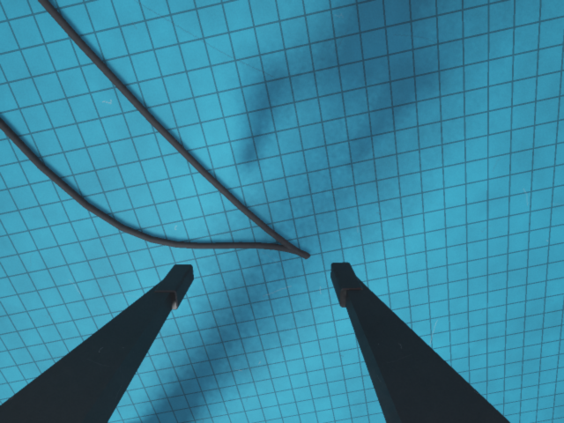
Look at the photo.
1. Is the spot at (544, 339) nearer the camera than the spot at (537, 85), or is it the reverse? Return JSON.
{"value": "spot at (537, 85)"}
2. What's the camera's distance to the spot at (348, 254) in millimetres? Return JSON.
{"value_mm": 246}
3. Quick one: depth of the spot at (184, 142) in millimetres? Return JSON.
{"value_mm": 216}
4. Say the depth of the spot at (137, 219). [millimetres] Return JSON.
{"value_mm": 232}
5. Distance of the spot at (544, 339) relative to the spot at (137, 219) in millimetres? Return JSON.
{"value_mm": 368}
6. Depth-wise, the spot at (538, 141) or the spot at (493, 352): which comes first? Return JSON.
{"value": "spot at (538, 141)"}
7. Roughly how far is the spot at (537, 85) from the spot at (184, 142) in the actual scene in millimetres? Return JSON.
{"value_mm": 248}
